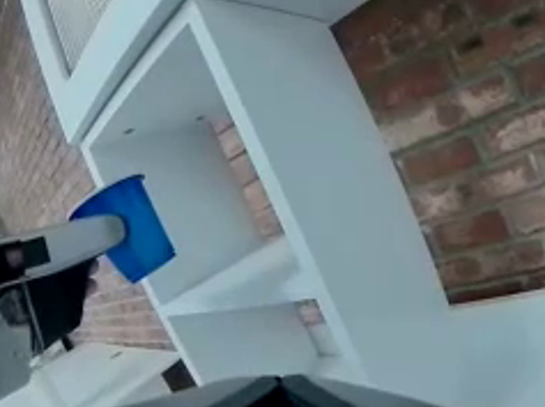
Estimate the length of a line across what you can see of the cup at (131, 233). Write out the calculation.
Physical size ≈ 8.0 cm
Opposite edges: (100, 188), (157, 269)
Size in pixels = √((157 − 100)² + (269 − 188)²) = 99 px
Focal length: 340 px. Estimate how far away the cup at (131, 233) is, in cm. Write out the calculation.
Depth = focal length × physical size ÷ size in pixels = 340 × 8.0 ÷ 99 = 27.5 cm
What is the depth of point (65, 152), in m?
1.18
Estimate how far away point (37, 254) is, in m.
0.21
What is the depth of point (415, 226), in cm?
41.9
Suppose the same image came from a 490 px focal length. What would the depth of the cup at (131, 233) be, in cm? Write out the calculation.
Depth = focal length × physical size ÷ size in pixels = 490 × 8.0 ÷ 99 = 39.6 cm
